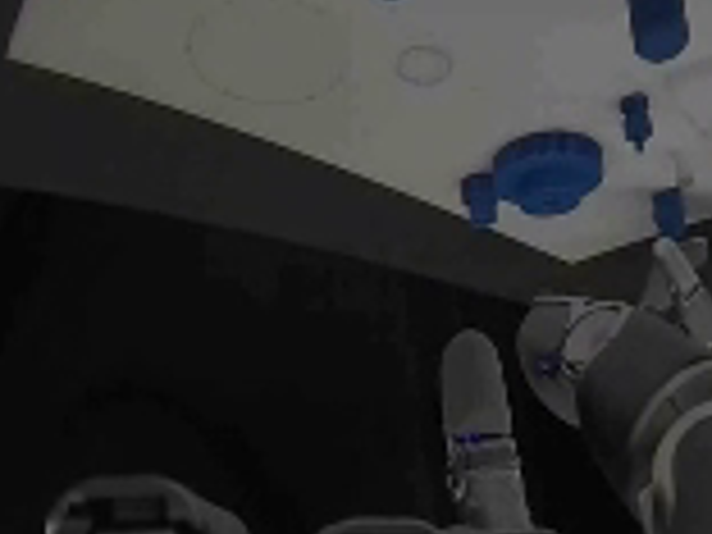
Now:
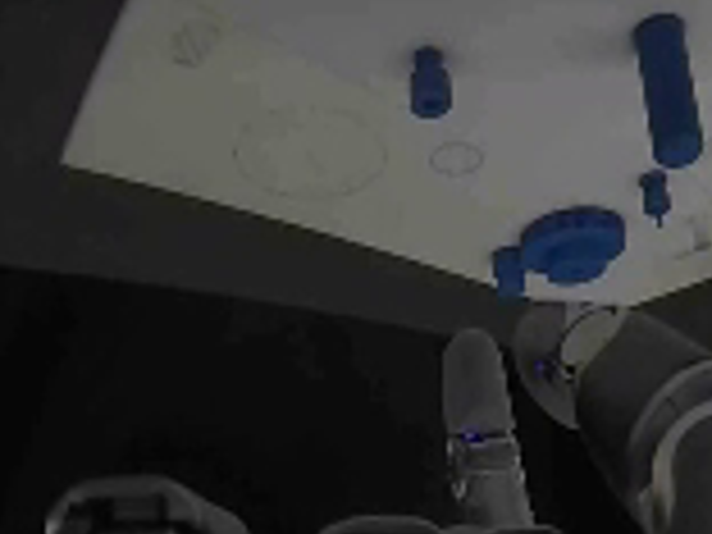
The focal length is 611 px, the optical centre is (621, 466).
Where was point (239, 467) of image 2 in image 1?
[204, 410]
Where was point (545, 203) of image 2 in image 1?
[519, 123]
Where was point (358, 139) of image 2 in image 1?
[319, 37]
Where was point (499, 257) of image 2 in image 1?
[470, 185]
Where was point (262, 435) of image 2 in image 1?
[228, 378]
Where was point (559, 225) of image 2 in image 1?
[533, 150]
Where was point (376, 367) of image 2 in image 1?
[347, 311]
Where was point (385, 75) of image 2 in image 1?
out of view
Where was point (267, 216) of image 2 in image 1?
[224, 126]
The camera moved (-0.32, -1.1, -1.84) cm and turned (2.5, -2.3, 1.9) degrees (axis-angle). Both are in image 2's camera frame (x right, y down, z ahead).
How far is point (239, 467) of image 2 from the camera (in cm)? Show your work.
Same point in image 1: (204, 410)
Lens distortion: too large to triangulate
Depth by eye ≈ 69.3 cm
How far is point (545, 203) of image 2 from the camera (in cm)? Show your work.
Same point in image 1: (519, 123)
Lens distortion: too large to triangulate
Depth by eye ≈ 30.5 cm
